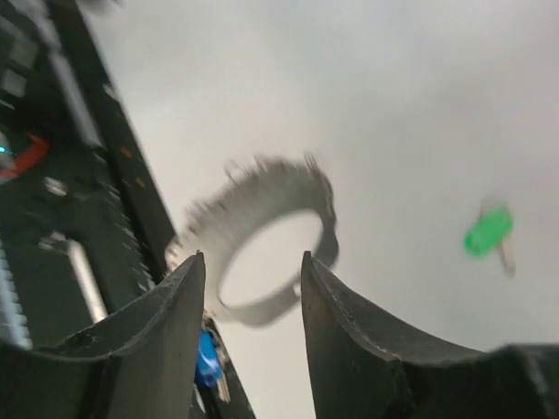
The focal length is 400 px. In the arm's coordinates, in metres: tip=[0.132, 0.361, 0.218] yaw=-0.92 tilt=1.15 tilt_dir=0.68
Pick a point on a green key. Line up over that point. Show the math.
Green key: at (485, 235)
Going straight down, the gripper lands at: (268, 298)
Gap right in the image ≈ 0.188 m
Gap up in the image ≈ 0.052 m
Image right, in the arm's axes = (cos(yaw), sin(yaw)) = (cos(-0.92), sin(-0.92)) = (0.606, -0.796)
Image up, in the arm's axes = (-sin(yaw), cos(yaw)) = (0.796, 0.606)
Move = gap right · image right + gap up · image up = 0.188 · (0.606, -0.796) + 0.052 · (0.796, 0.606) = (0.155, -0.118) m
Goal = tip + move = (0.132, 0.361) + (0.155, -0.118) = (0.287, 0.243) m
Distance to move = √(0.155² + (-0.118)²) = 0.195 m
Lined up before moving (within 0.02 m)? 0.195 ≥ 0.02, so no
